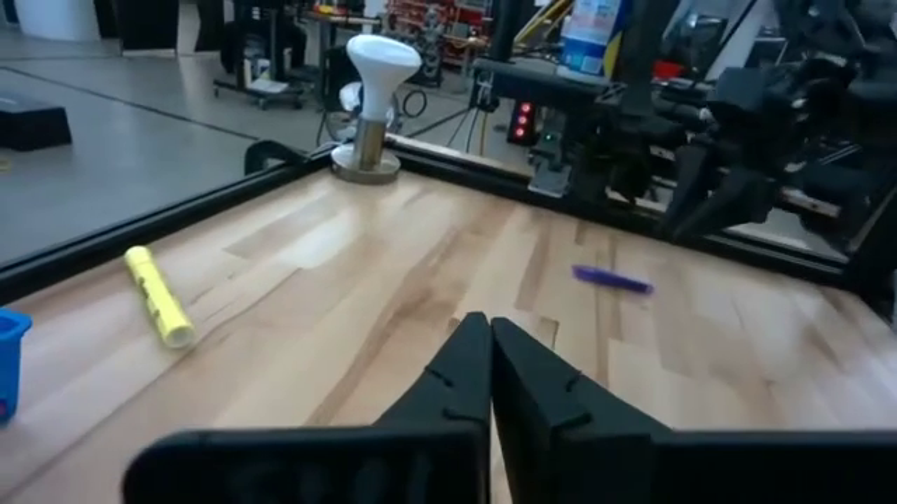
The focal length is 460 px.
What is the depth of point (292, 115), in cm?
382.7
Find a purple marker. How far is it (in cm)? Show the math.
Location: (613, 280)
Edges: (573, 270), (652, 288)
Size in the image = √((652 − 573)² + (288 − 270)²) = 81 px
Physical size ≈ 8.6 cm
Distance = focal length × physical size / size in the image = 460 × 8.6 / 81 = 48.8 cm
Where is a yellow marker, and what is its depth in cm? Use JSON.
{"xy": [157, 296], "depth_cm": 31.6}
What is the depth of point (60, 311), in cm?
30.8
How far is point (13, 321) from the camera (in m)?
0.217
